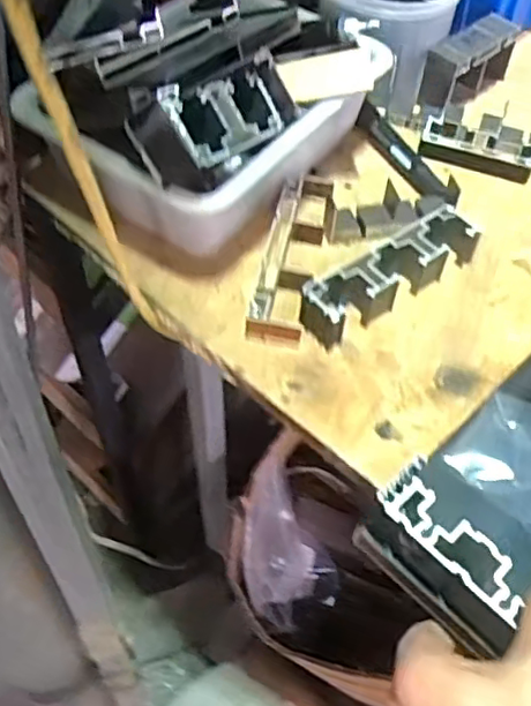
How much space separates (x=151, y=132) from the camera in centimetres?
41.0

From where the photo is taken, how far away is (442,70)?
22.27 inches

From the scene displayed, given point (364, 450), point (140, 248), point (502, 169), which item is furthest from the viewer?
point (502, 169)

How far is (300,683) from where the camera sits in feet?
3.262

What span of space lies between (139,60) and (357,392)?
0.272 m

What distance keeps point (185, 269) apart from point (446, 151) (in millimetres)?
235

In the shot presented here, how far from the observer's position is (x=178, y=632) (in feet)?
3.878

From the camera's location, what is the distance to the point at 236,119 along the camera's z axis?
445 mm

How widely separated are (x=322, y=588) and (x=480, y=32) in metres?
0.658

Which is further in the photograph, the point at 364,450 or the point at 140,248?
the point at 140,248

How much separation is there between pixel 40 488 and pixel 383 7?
0.432m

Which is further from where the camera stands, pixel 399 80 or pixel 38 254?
pixel 38 254

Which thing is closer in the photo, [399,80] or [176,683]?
[399,80]

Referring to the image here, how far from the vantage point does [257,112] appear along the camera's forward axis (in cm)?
46.7

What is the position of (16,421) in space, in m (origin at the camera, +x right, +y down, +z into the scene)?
(-0.132, 0.037, 0.372)

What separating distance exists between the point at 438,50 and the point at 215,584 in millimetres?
917

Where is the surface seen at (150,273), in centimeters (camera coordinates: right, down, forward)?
(-7.6, -5.2, 46.9)

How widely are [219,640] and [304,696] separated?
24.4cm

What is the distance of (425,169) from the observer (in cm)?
53.6

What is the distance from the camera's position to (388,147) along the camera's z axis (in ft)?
1.825

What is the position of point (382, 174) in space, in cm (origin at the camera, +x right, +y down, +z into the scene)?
(9.0, -13.7, 53.8)

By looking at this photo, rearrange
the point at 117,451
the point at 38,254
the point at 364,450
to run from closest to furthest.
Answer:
1. the point at 364,450
2. the point at 38,254
3. the point at 117,451

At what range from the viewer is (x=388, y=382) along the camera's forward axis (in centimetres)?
43.2
